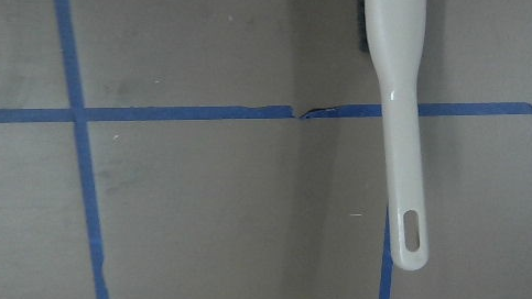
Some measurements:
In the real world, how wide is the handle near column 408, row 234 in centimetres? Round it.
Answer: 2 cm
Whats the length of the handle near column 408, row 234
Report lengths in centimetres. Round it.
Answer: 12 cm
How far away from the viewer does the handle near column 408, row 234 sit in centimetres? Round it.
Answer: 34 cm
